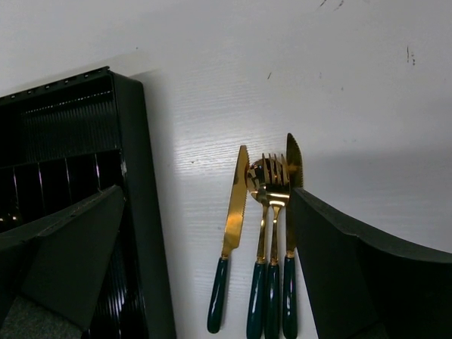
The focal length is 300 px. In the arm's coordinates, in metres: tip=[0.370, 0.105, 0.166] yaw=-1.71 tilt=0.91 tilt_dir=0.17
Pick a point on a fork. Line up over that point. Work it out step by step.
Fork: pixel (278, 191)
Where the gripper would land: (263, 174)
Error right in the picture ≈ 0.013 m
Error up in the picture ≈ -0.015 m
Picture right, in the arm's axes = (cos(yaw), sin(yaw)) = (cos(-1.71), sin(-1.71)) = (-0.139, -0.990)
Picture up, in the arm's axes = (-sin(yaw), cos(yaw)) = (0.990, -0.139)
Move = error right × picture right + error up × picture up = 0.013 × (-0.139, -0.990) + (-0.015) × (0.990, -0.139) = (-0.017, -0.011) m
New position = tip + move = (0.370, 0.105) + (-0.017, -0.011) = (0.353, 0.094) m
Length of the move = √((-0.017)² + (-0.011)²) = 0.02025 m
Lined up already (within 0.02 m)? 0.02025 ≥ 0.02, so no
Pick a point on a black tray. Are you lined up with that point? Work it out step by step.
Black tray: pixel (59, 141)
Where the gripper would land: (263, 174)
Error right in the picture ≈ -0.257 m
Error up in the picture ≈ 0.032 m
Picture right, in the arm's axes = (cos(yaw), sin(yaw)) = (cos(-1.71), sin(-1.71)) = (-0.139, -0.990)
Picture up, in the arm's axes = (-sin(yaw), cos(yaw)) = (0.990, -0.139)
Move = error right × picture right + error up × picture up = -0.257 × (-0.139, -0.990) + 0.032 × (0.990, -0.139) = (0.067, 0.250) m
New position = tip + move = (0.370, 0.105) + (0.067, 0.250) = (0.437, 0.355) m
Length of the move = √(0.067² + 0.250²) = 0.259 m
Lined up (within 0.02 m)? 0.259 ≥ 0.02, so no
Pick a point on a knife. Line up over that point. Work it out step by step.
Knife: pixel (238, 189)
Where the gripper would land: (263, 174)
Error right in the picture ≈ -0.028 m
Error up in the picture ≈ -0.017 m
Picture right, in the arm's axes = (cos(yaw), sin(yaw)) = (cos(-1.71), sin(-1.71)) = (-0.139, -0.990)
Picture up, in the arm's axes = (-sin(yaw), cos(yaw)) = (0.990, -0.139)
Move = error right × picture right + error up × picture up = -0.028 × (-0.139, -0.990) + (-0.017) × (0.990, -0.139) = (-0.013, 0.030) m
New position = tip + move = (0.370, 0.105) + (-0.013, 0.030) = (0.357, 0.135) m
Length of the move = √((-0.013)² + 0.030²) = 0.033 m
Lined up already (within 0.02 m)? 0.033 ≥ 0.02, so no
